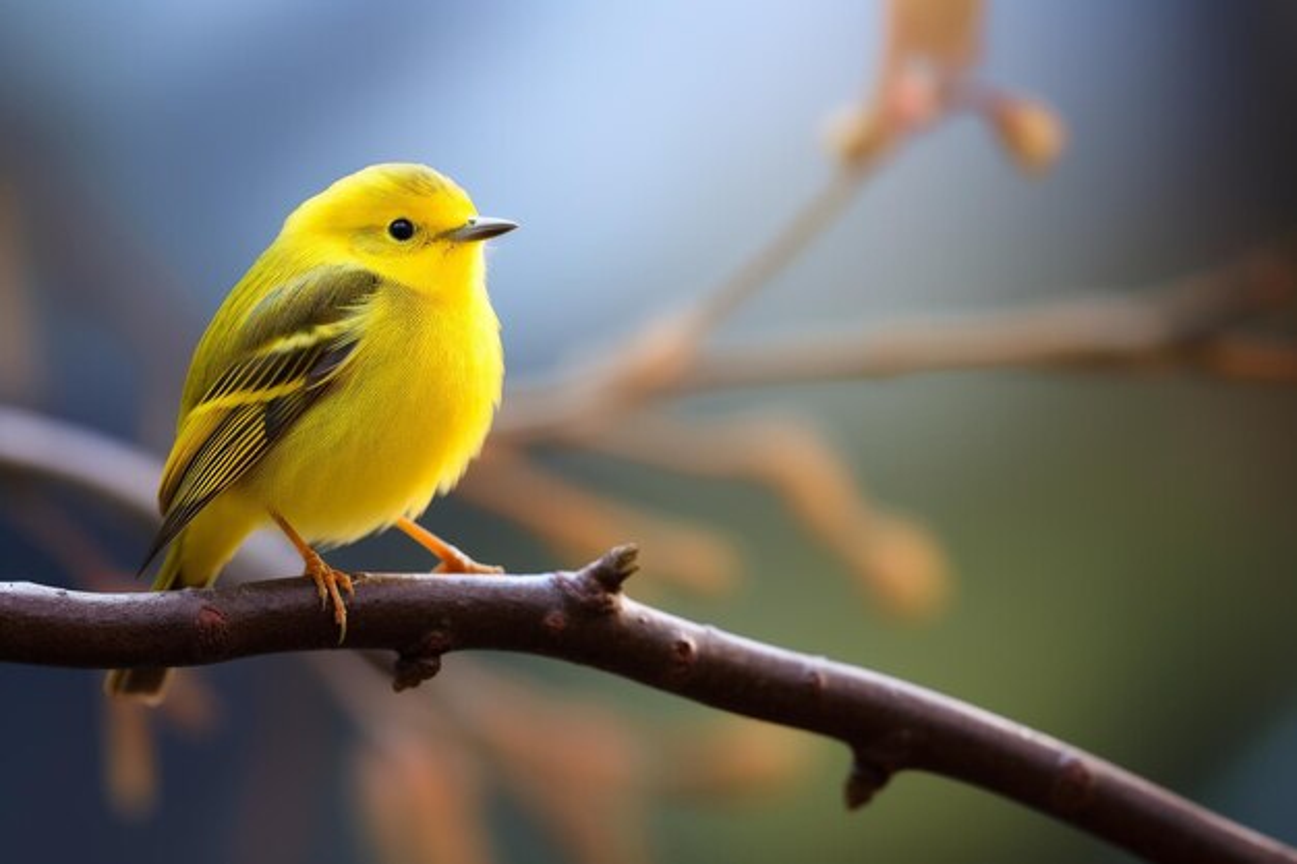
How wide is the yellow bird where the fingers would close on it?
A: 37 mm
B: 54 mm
B
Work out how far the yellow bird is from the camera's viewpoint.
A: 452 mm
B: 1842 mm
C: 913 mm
A
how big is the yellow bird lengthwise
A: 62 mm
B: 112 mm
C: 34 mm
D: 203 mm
B
